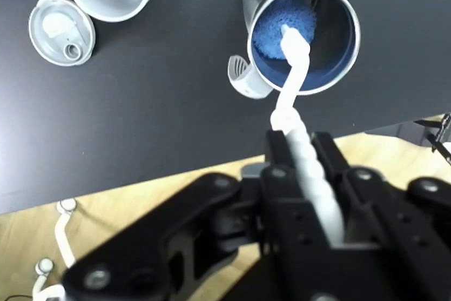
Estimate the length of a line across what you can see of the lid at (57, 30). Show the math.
True size ≈ 9.0 cm
Edges: (28, 21), (94, 42)
Size in pixels = √((94 − 28)² + (42 − 21)²) = 69 px
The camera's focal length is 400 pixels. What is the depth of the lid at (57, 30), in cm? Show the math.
Distance = focal length × true size ÷ size in pixels = 400 × 9.0 ÷ 69 = 52.2 cm
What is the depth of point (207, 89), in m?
0.575
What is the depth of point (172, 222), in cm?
10.1
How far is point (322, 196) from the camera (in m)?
0.130
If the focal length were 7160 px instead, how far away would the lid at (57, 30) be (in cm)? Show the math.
Distance = focal length × true size ÷ size in pixels = 7160 × 9.0 ÷ 69 = 933.9 cm
